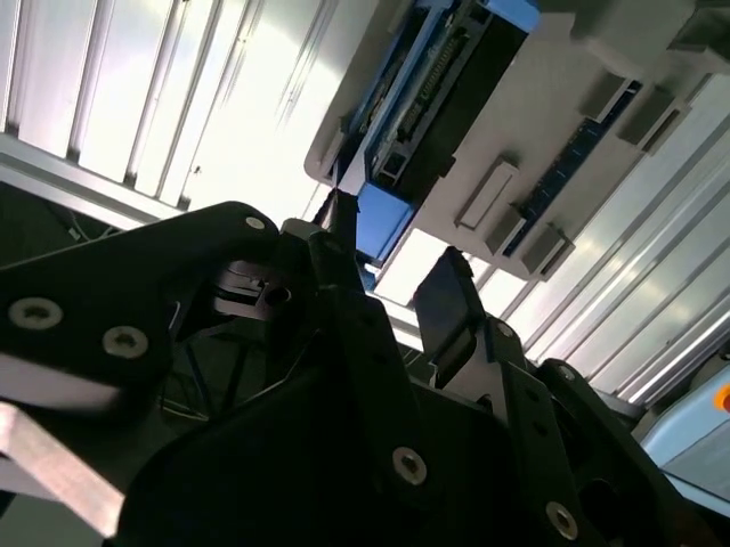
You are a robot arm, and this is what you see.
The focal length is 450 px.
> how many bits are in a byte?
eight bits
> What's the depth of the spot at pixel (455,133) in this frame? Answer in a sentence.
It's about 0.160 meters away.
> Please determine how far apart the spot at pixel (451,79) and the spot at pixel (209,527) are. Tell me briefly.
0.144 meters or so.
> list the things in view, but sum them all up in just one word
machinery
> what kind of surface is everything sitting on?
it's a shiny silver surface with long parallel grooves.
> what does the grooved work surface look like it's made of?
metal, probably aluminum
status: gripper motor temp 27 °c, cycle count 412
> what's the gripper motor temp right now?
the gripper motor is at 27 °c.
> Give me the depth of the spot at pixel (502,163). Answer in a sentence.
It's about 0.307 meters away.
